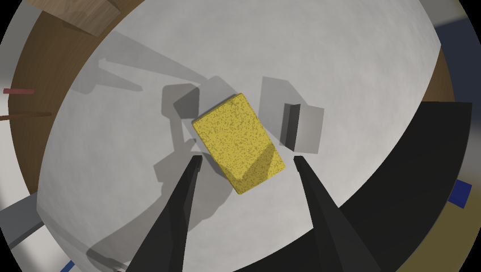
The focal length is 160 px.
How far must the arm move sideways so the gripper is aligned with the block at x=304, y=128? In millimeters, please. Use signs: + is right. +67
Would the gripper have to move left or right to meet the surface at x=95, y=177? left
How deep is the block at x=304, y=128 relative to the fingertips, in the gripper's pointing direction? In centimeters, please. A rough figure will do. 5
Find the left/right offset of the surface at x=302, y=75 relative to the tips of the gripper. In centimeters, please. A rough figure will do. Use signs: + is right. +8
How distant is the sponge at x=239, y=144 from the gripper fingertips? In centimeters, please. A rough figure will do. 5
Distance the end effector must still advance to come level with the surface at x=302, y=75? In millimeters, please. 110
